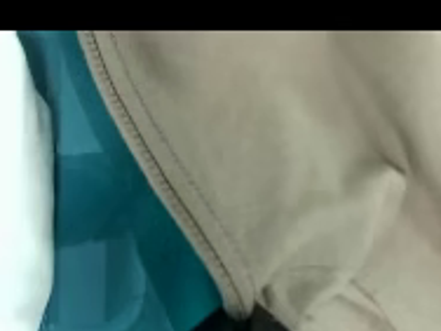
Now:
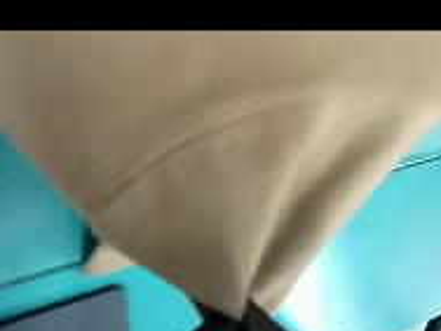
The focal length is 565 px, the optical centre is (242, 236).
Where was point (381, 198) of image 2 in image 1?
out of view
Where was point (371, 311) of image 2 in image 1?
out of view
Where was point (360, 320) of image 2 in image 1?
out of view
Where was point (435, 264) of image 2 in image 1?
out of view
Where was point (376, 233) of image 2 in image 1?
out of view
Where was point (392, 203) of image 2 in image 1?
out of view
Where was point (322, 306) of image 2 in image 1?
out of view
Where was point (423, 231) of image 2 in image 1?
out of view
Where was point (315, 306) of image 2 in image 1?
out of view
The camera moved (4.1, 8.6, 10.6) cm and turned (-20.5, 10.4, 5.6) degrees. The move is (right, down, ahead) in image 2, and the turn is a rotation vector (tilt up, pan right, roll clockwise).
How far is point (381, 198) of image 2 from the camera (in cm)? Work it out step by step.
Same point in image 1: out of view, so can't triangulate
Depth ~ 39.7 cm
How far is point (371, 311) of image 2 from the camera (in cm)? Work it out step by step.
Same point in image 1: out of view, so can't triangulate
Depth ~ 45.8 cm
